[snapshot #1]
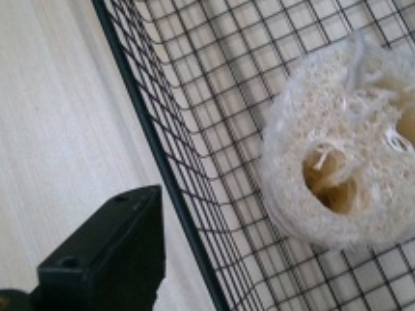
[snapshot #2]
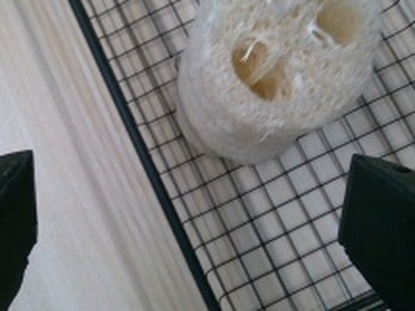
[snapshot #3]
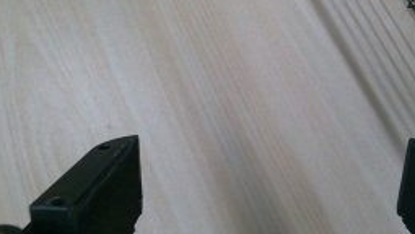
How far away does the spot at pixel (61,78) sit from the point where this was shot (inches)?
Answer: 7.0 inches.
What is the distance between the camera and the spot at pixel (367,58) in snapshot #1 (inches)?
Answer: 4.6 inches.
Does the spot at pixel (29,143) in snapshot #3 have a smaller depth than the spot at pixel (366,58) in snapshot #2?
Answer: No.
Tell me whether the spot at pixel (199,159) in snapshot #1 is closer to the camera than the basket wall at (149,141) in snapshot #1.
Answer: No.
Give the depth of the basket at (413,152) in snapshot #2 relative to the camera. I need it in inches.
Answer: 8.7 inches.
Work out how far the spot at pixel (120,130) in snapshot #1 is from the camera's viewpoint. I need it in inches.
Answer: 8.9 inches.
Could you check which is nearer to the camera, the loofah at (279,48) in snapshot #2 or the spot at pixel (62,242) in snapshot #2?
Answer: The loofah at (279,48) in snapshot #2.
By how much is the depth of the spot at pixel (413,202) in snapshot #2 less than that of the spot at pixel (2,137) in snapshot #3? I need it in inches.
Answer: 3.8 inches.
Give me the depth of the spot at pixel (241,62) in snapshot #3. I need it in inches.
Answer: 6.5 inches.
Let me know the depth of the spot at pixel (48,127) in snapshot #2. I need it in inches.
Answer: 8.2 inches.
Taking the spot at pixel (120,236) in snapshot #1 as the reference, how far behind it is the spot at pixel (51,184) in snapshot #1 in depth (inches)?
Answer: 5.9 inches.
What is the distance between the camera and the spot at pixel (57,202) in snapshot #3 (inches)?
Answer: 2.7 inches.
